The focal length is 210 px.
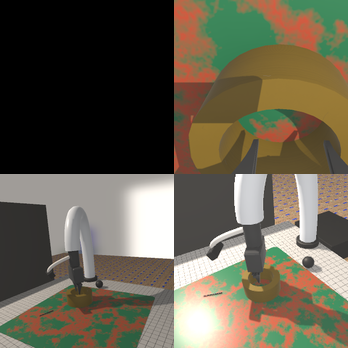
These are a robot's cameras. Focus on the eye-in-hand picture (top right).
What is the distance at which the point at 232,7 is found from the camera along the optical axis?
13.0 cm

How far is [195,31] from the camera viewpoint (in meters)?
0.141

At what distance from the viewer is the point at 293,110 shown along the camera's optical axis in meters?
0.169

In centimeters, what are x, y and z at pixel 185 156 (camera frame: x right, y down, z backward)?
(-7.4, 6.9, -20.9)

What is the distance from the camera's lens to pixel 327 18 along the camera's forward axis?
0.419ft

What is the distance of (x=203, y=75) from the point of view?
158 millimetres

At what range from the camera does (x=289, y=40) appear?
13.8cm

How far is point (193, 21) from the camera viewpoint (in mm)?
137

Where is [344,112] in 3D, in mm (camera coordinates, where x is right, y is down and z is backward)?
(44, 13, -106)

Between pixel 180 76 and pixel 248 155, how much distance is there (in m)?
0.082

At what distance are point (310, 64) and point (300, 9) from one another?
37mm

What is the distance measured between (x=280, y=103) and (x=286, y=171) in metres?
0.081

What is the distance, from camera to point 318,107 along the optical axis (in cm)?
10.6

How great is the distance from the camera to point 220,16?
134 millimetres

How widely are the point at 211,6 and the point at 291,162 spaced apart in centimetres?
13.1

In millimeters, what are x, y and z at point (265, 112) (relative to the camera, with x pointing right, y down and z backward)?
(4, 21, -172)
